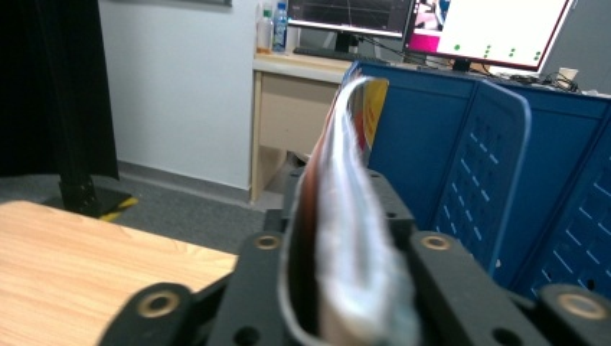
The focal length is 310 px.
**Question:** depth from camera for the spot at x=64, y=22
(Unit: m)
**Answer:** 1.137 metres

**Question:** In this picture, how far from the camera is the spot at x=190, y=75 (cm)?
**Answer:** 140.0 centimetres

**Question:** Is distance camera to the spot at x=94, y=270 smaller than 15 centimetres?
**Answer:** no

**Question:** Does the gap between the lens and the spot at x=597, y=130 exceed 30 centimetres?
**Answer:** no

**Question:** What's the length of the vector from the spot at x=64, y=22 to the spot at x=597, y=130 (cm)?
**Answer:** 151.5 centimetres

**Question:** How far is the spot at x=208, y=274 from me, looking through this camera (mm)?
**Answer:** 386 millimetres

